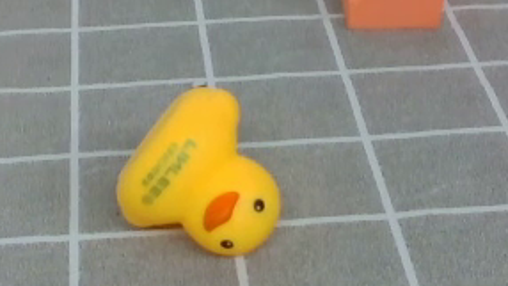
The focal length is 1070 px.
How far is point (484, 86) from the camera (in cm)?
38.9
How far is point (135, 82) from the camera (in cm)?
39.1
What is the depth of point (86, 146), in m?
0.362
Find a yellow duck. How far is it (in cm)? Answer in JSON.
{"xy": [185, 176], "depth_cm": 30.3}
